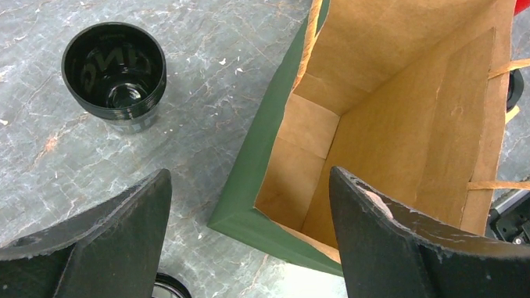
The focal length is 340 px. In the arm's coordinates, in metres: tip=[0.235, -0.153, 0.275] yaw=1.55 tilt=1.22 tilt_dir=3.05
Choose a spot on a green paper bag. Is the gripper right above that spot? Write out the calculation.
Green paper bag: at (392, 111)
Where the gripper would land: (208, 221)
Gap right in the picture ≈ 0.155 m
Gap up in the picture ≈ 0.088 m
Picture right, in the arm's axes = (cos(yaw), sin(yaw)) = (cos(1.55), sin(1.55)) = (0.021, 1.000)
Picture up, in the arm's axes = (-sin(yaw), cos(yaw)) = (-1.000, 0.021)
Move = gap right * picture right + gap up * picture up = 0.155 * (0.021, 1.000) + 0.088 * (-1.000, 0.021) = (-0.085, 0.157) m
Target = tip + move = (0.235, -0.153) + (-0.085, 0.157) = (0.150, 0.004) m
Distance to move = sqrt((-0.085)^2 + 0.157^2) = 0.179 m
Lined up (within 0.02 m)? 0.179 >= 0.02, so no
